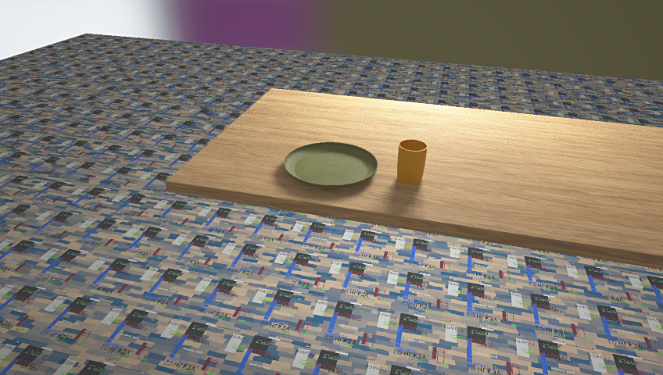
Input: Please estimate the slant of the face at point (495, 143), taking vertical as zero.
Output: ~90°
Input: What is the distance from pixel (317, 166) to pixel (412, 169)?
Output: ~23.0 centimetres
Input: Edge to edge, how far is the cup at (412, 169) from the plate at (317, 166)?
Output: ~4.5 centimetres
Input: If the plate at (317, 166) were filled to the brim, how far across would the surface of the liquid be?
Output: ~21.8 centimetres
